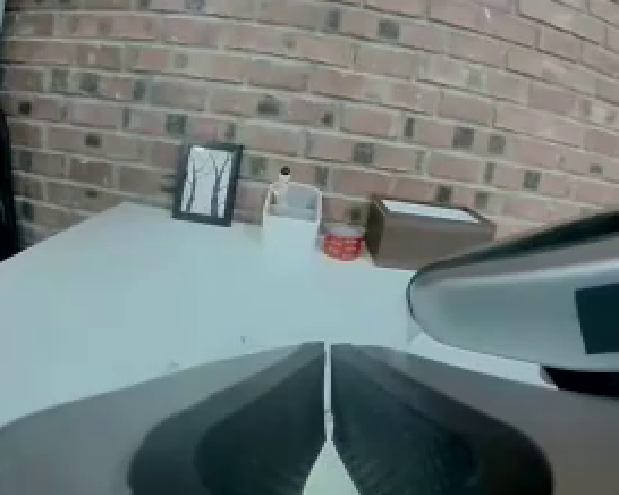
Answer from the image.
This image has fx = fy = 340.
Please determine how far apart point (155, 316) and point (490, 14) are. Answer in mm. 740 mm
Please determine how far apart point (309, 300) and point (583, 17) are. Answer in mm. 795 mm
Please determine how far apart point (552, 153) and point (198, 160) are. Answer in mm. 723 mm
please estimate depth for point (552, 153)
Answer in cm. 60.9 cm
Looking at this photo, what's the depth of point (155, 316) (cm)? 35.5 cm
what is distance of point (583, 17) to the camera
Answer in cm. 49.3 cm
